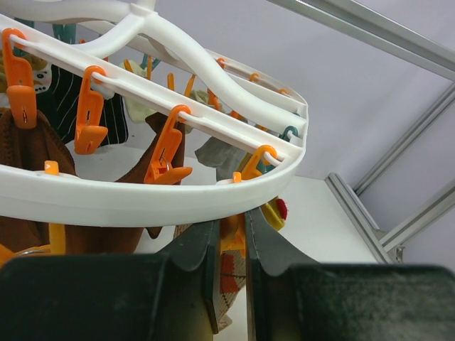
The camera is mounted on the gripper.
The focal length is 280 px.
To grasp the orange clip at pixel column 90, row 134, the jaws have to slide left.
Measured along the approach axis, the fingertips are short of the orange clip at pixel column 90, row 134 by 5.8 cm.
